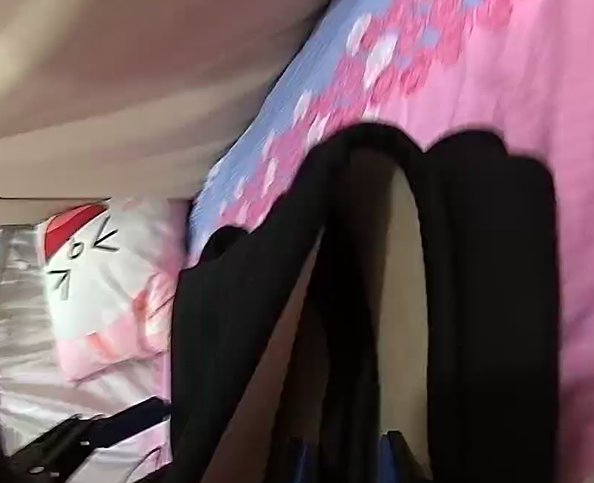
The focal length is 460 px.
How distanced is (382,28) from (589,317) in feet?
0.77

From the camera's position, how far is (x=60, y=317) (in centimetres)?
101.1

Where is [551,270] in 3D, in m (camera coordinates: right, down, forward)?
(0.068, 0.005, 0.108)

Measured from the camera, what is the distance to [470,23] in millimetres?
178

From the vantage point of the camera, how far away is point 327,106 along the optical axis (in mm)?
332

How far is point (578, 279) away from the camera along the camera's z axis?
103mm

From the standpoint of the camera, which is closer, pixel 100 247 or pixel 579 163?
pixel 579 163

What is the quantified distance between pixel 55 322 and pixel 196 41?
861 millimetres

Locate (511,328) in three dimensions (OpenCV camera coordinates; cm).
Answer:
(5.6, 2.1, 10.8)

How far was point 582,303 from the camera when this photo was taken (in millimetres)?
100

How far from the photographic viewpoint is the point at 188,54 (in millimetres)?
475

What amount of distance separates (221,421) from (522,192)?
0.10 meters

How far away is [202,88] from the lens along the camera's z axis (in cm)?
56.8

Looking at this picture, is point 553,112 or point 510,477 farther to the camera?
point 553,112

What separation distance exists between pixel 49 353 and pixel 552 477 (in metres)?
1.28

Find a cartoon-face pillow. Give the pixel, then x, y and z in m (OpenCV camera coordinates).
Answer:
(107, 288), at (-0.423, 0.087, 0.949)

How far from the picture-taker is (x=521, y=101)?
0.456 ft

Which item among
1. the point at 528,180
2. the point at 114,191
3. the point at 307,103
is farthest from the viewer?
the point at 114,191
